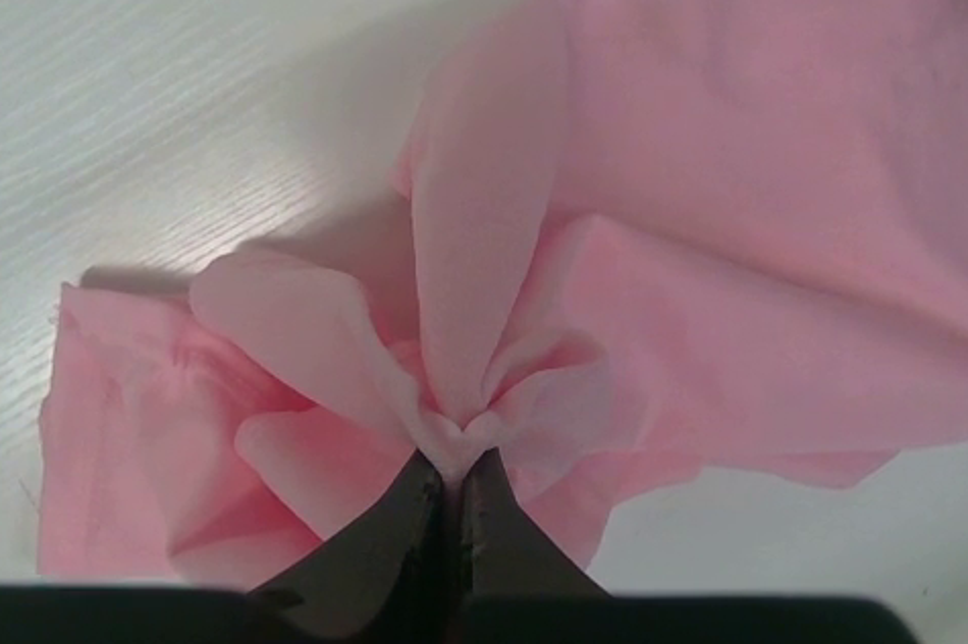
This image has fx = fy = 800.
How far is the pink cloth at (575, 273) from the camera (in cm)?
30.7
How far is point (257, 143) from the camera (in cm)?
27.9
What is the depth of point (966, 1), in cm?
30.5
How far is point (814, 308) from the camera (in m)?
0.312
